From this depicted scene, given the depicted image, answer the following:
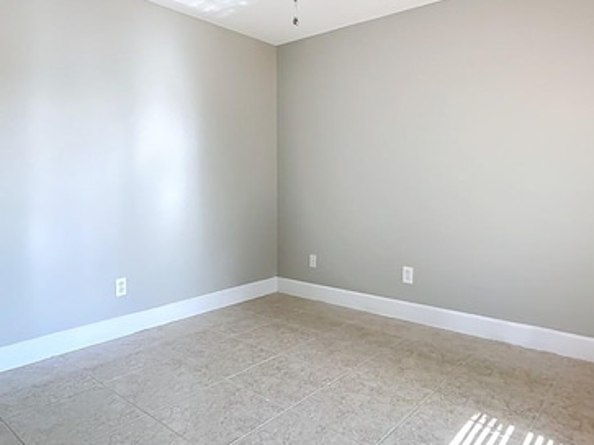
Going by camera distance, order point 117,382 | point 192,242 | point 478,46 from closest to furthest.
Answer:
point 117,382, point 478,46, point 192,242

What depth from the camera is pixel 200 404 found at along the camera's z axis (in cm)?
218

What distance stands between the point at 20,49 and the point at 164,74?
1010 mm

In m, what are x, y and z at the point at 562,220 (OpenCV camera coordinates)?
(1.70, -0.03, 2.73)

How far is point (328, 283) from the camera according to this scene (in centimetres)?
396

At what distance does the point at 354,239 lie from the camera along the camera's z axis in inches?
147

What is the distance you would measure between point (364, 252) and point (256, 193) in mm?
1188

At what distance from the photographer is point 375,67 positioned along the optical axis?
136 inches

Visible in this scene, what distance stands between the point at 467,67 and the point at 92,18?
2697 mm

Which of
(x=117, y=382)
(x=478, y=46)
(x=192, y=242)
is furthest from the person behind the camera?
(x=192, y=242)

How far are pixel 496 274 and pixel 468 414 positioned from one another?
1.22m

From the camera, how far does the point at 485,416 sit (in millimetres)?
2092

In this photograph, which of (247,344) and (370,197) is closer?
(247,344)

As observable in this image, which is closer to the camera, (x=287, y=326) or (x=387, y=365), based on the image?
(x=387, y=365)

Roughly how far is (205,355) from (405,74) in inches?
101

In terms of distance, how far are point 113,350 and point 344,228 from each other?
2.06 m

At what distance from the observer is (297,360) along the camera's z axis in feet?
8.85

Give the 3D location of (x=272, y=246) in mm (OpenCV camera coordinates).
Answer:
(-259, 221, 4280)

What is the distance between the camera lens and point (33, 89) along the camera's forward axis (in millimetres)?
2527

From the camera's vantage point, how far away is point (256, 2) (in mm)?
3033

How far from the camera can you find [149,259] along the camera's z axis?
325 cm

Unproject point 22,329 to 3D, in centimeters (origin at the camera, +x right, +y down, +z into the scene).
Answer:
(-170, 65, 261)
